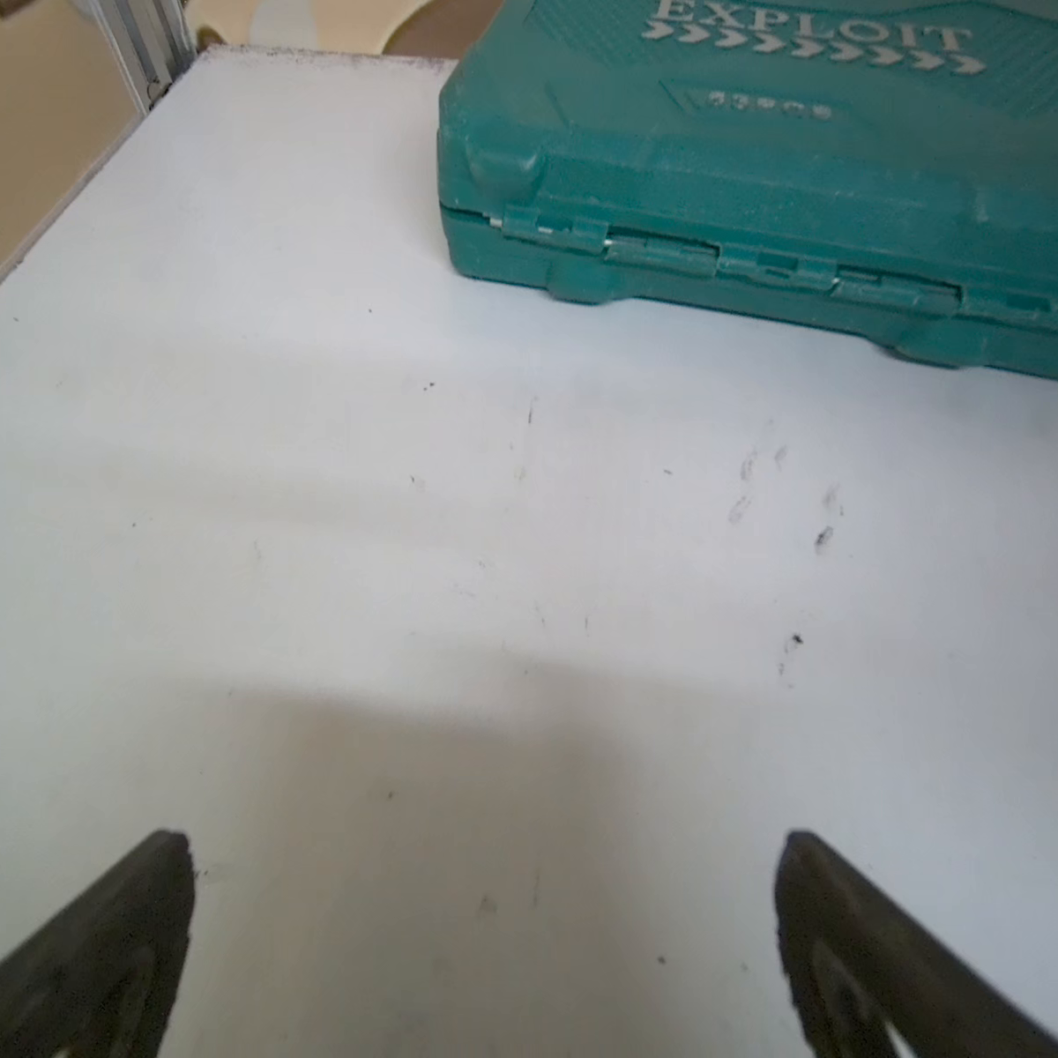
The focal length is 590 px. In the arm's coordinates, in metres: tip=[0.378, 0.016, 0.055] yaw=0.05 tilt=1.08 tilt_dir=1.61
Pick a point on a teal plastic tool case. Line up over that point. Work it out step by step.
Teal plastic tool case: at (830, 184)
Going straight down, the gripper lands at: (483, 890)
Offset right in the picture ≈ 0.102 m
Offset up in the picture ≈ 0.163 m
Picture right, in the arm's axes = (cos(yaw), sin(yaw)) = (cos(0.05), sin(0.05)) = (0.999, 0.050)
Picture up, in the arm's axes = (-sin(yaw), cos(yaw)) = (-0.050, 0.999)
Move = offset right · picture right + offset up · picture up = 0.102 · (0.999, 0.050) + 0.163 · (-0.050, 0.999) = (0.094, 0.168) m
Target = tip + move = (0.378, 0.016) + (0.094, 0.168) = (0.472, 0.184) m
Distance to move = √(0.094² + 0.168²) = 0.193 m
Lined up to begin with (within 0.02 m)? 0.193 ≥ 0.02, so no
